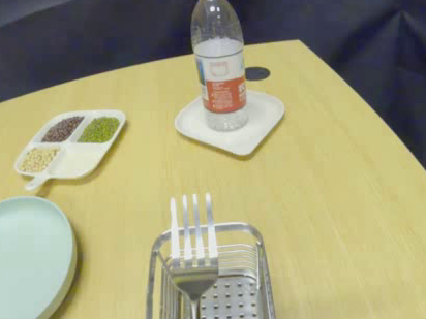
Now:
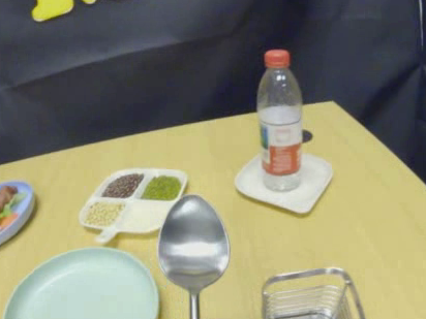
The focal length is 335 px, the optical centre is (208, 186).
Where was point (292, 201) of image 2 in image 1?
[234, 142]
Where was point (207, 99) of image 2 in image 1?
[162, 39]
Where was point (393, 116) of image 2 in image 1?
[369, 61]
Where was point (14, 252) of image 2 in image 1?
out of view
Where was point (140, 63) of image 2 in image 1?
[93, 7]
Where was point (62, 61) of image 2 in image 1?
[15, 11]
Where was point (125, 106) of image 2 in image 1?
[79, 51]
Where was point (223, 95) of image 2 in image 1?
[182, 36]
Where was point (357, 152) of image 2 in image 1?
[316, 92]
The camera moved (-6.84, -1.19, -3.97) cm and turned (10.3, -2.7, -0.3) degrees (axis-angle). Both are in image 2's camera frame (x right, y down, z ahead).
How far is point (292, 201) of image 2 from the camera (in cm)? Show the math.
Match in image 1: (234, 142)
Lens distortion: too large to triangulate
Estimated depth ≈ 47.7 cm
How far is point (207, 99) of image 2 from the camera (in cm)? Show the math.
Match in image 1: (162, 39)
Lens distortion: too large to triangulate
Estimated depth ≈ 88.4 cm
